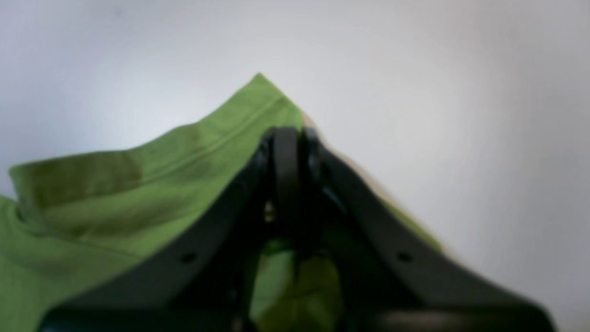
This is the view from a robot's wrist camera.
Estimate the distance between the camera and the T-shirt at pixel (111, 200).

Somewhere near 13.1 cm.

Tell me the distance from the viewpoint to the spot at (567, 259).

Looks like 11.4 cm.

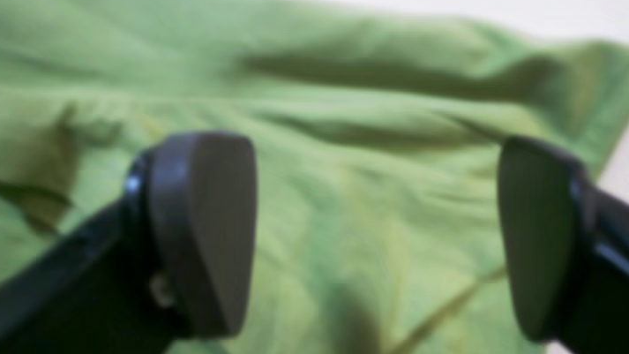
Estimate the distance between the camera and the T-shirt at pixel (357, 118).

Somewhere near 18.6 cm.

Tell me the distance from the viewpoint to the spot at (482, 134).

Looks like 18.5 cm.

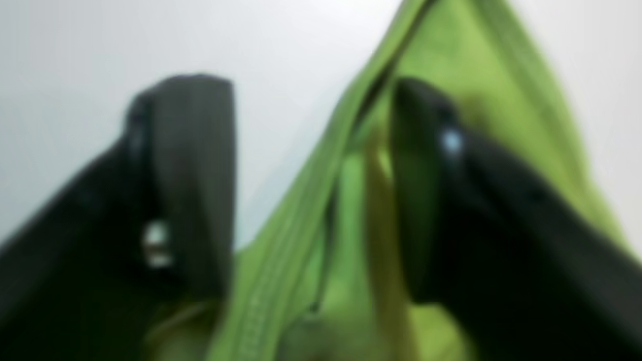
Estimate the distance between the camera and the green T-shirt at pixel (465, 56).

Somewhere near 16.7 cm.

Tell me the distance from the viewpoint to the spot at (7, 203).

Looks like 16.2 cm.

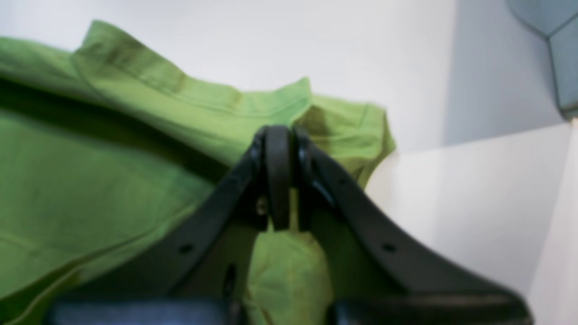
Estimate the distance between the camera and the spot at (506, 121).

Somewhere near 23.2 cm.

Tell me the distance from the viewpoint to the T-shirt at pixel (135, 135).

Looks like 15.1 cm.

